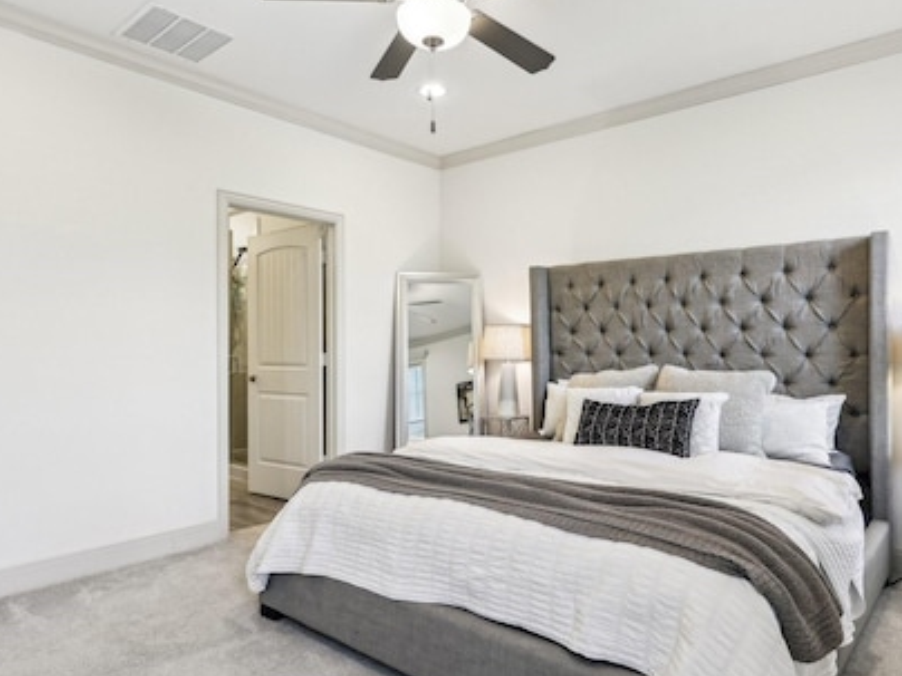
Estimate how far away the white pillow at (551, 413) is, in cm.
369.3
